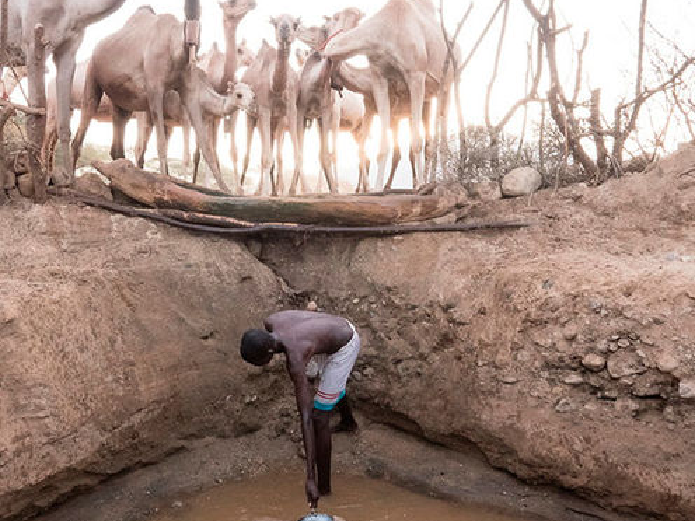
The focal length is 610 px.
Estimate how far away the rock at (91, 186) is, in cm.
485.5
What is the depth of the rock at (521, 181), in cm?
510.5
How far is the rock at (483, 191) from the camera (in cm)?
518.8
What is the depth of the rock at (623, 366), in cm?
339.3
